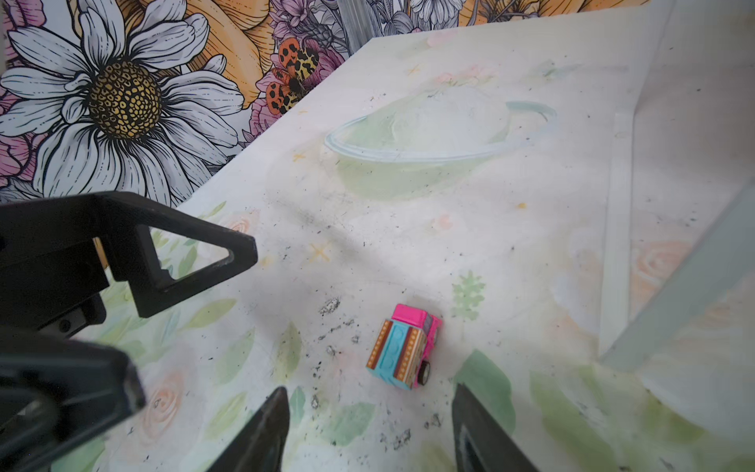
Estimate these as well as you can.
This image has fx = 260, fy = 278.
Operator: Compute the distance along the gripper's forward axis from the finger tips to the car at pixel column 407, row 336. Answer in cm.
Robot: Something like 4.8 centimeters.
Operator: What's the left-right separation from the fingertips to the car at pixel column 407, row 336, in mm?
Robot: Roughly 22 millimeters to the right.
